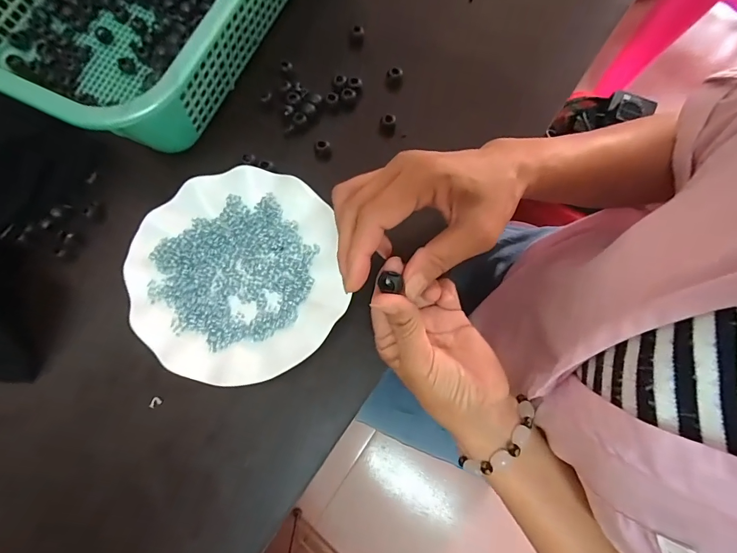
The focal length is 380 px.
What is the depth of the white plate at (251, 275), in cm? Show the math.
Opposite edges: (127, 295), (350, 295)
Real size ≈ 19.7 cm
Size in pixels = 350 - 127 = 223 px
Depth = focal length * real size / size in pixels = 380 * 19.7 / 223 = 33.6 cm
